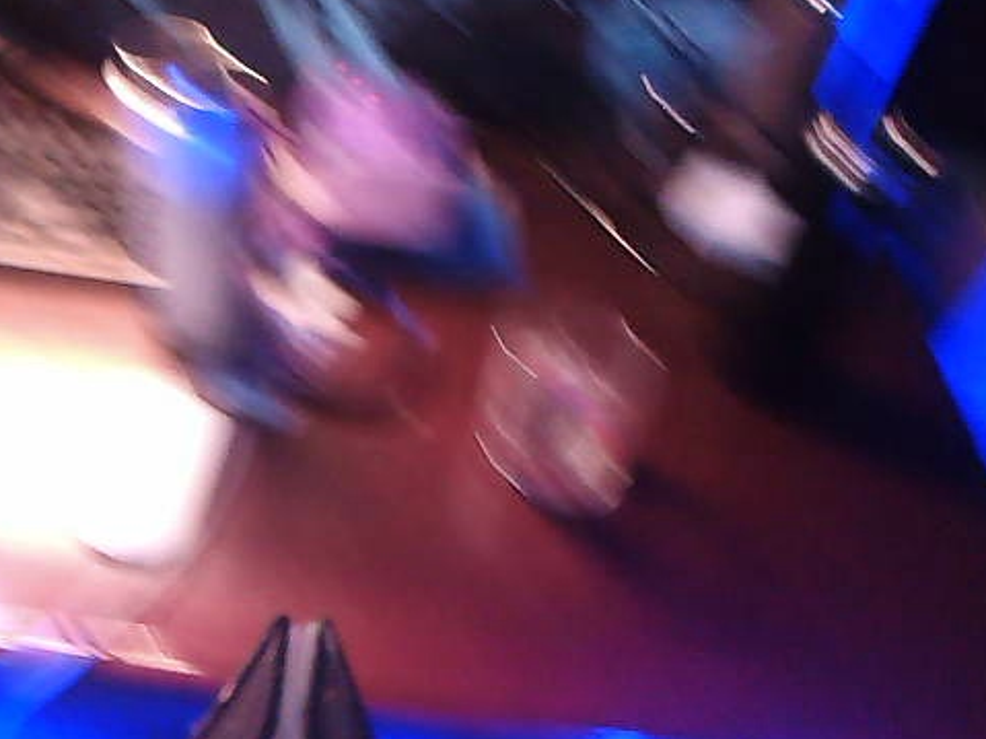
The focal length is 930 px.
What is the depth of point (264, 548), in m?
0.51
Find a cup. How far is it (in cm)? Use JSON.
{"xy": [565, 412], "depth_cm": 49.6}
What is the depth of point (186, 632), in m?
0.47
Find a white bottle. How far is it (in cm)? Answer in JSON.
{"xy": [196, 225], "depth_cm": 55.2}
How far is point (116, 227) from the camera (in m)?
0.69
